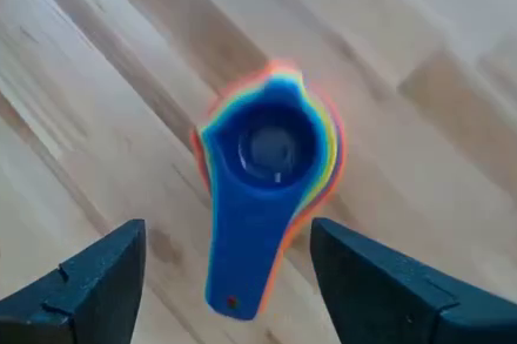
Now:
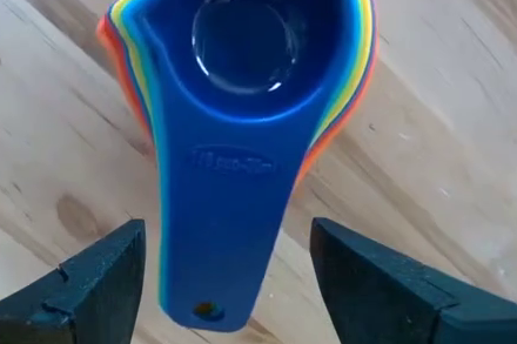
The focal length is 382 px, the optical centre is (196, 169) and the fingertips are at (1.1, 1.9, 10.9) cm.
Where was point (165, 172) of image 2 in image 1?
[216, 215]
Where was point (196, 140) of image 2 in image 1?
[234, 199]
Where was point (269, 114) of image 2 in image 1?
[275, 190]
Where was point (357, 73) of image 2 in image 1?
[326, 173]
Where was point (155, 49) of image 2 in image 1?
[217, 152]
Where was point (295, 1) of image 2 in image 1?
[293, 134]
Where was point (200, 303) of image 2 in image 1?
[229, 298]
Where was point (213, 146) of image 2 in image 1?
[243, 203]
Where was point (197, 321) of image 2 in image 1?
[227, 309]
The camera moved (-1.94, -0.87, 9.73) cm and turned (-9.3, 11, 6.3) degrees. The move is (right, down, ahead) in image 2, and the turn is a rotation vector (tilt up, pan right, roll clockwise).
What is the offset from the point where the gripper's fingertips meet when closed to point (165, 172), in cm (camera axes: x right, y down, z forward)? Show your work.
In image 1: (216, 215)
Lens distortion: small
With the camera's turn undone = (216, 215) rotated by (9.3, -11, -6.3) degrees = (144, 154)
Parallax in x = 144 - 165 = -21 px
Pixels from centre = 144 - 196 = -52 px
Depth = (focal length × move right - pixels from centre × move ahead) / parallax = (382 × (-1.94) - (-52) × 9.73) / (-21) = (-741.08 - (-505.96)) / (-21) = -235.12 / (-21) = 11.2 cm
Right of the camera = (x - centre x) × depth / focal length = (165 - 196) × 11.2 / 382 = -0.9 cm
Down from the camera = (y - centre y) × depth / focal length = (172 - 169) × 11.2 / 382 = 0.1 cm
From the fingertips = (right, down, depth) - fingertips = (-0.9, 0.1, 11.2) - (1.1, 1.9, 10.9) = (-2.0, -1.8, 0.3) cm
If I closed now, would that point be between the fingertips? maybe
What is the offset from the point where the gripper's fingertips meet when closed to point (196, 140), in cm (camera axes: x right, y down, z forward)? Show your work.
In image 1: (234, 199)
Lens distortion: small
With the camera's turn undone = (234, 199) rotated by (9.3, -11, -6.3) degrees = (160, 136)
Parallax in x = 160 - 196 = -36 px
Pixels from centre = 160 - 196 = -36 px
Depth = (focal length × move right - pixels from centre × move ahead) / parallax = (382 × (-1.94) - (-36) × 9.73) / (-36) = (-741.08 - (-350.28)) / (-36) = -390.8 / (-36) = 10.9 cm
Right of the camera = (x - centre x) × depth / focal length = (196 - 196) × 10.9 / 382 = 0.0 cm
Down from the camera = (y - centre y) × depth / focal length = (140 - 169) × 10.9 / 382 = -0.8 cm
From the fingertips = (right, down, depth) - fingertips = (0.0, -0.8, 10.9) - (1.1, 1.9, 10.9) = (-1.1, -2.7, 0.0) cm
If I closed now, would that point be between the fingertips? no
